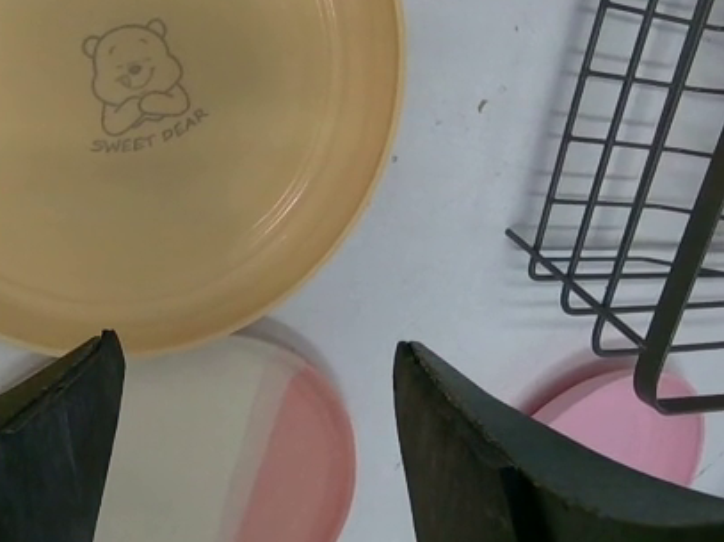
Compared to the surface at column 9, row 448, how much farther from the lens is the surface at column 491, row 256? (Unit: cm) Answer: Approx. 28.4 centimeters
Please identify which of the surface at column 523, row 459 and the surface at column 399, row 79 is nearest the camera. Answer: The surface at column 523, row 459
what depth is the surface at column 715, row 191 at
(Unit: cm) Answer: Approx. 25.6 centimeters
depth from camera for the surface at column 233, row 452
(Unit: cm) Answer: Approx. 33.3 centimeters
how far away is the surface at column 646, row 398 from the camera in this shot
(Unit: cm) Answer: Approx. 28.1 centimeters
